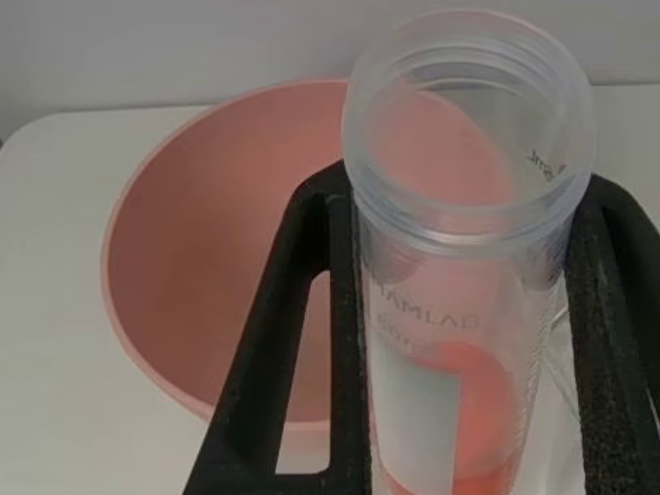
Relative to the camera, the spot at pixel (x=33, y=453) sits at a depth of 14 in.
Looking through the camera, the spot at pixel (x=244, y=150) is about 15 in away.
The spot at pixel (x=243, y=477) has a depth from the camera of 3 in.
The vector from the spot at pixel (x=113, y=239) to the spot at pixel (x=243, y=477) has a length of 10 in.
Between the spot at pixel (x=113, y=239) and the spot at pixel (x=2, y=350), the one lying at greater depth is the spot at pixel (x=2, y=350).
